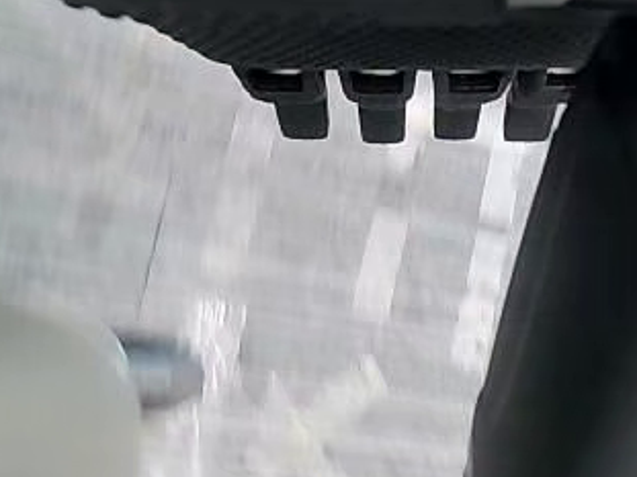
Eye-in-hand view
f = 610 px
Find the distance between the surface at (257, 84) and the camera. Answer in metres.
Around 0.106 metres.
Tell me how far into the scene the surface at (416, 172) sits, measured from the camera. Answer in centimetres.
Roughly 65.4 centimetres from the viewpoint.
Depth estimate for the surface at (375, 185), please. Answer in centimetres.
It's 64.5 centimetres away.
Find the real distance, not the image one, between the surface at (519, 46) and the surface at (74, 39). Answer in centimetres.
Approximately 61.7 centimetres.
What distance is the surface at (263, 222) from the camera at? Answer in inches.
The camera is 24.4 inches from the surface at (263, 222).
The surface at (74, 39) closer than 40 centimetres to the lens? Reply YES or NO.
NO
